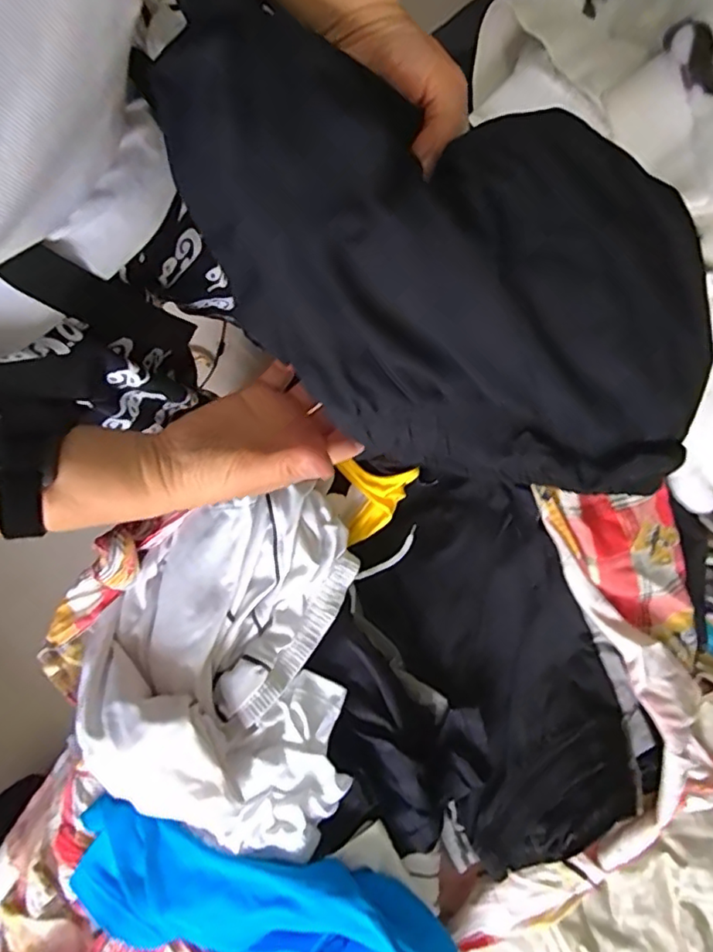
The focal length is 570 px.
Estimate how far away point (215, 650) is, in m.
0.489
